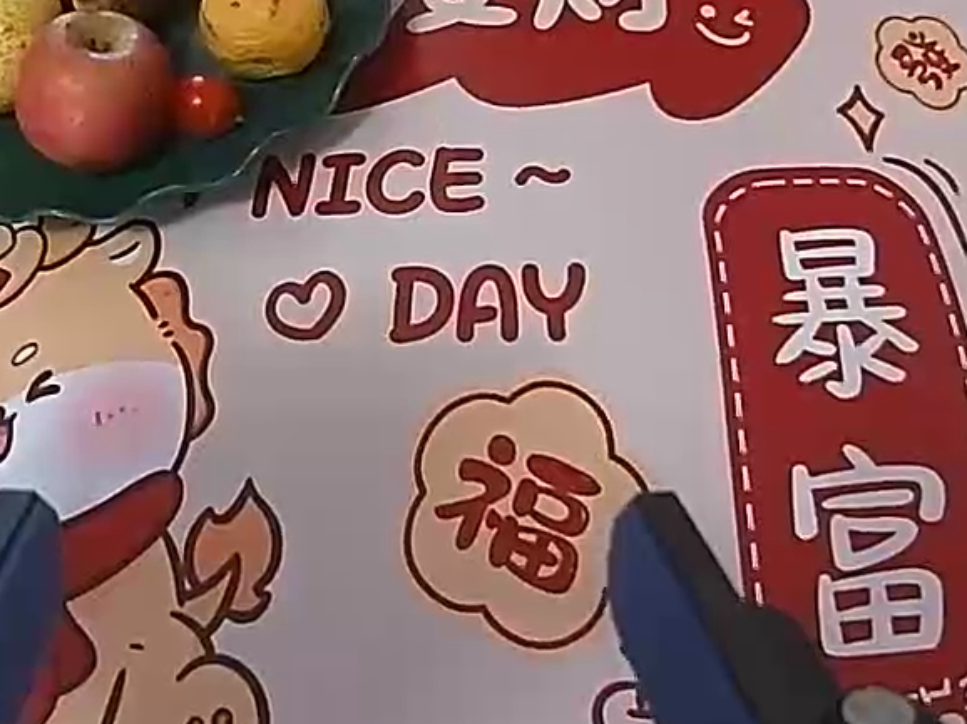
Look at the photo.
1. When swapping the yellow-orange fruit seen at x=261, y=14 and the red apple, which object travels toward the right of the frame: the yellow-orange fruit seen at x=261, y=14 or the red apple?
the red apple
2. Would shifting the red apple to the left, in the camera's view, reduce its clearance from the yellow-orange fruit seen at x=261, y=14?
no
